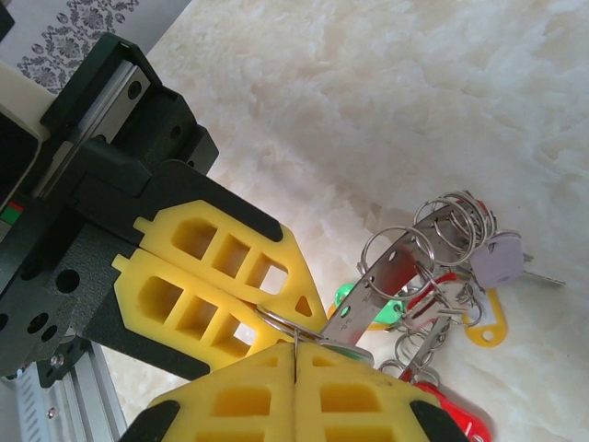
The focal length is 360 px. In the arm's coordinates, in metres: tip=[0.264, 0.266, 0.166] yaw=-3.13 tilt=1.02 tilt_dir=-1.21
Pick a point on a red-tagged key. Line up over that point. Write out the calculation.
Red-tagged key: pixel (473, 427)
Where the gripper would land: (424, 388)
Offset right in the image ≈ 0.023 m
Offset up in the image ≈ -0.020 m
Image right, in the arm's axes = (cos(yaw), sin(yaw)) = (cos(-3.13), sin(-3.13)) = (-1.000, -0.012)
Image up, in the arm's axes = (-sin(yaw), cos(yaw)) = (0.012, -1.000)
Move = offset right × image right + offset up × image up = 0.023 × (-1.000, -0.012) + (-0.020) × (0.012, -1.000) = (-0.023, 0.020) m
Goal = tip + move = (0.264, 0.266) + (-0.023, 0.020) = (0.241, 0.286) m
Length of the move = √((-0.023)² + 0.020²) = 0.030 m
Lined up to begin with (within 0.02 m)? 0.030 ≥ 0.02, so no
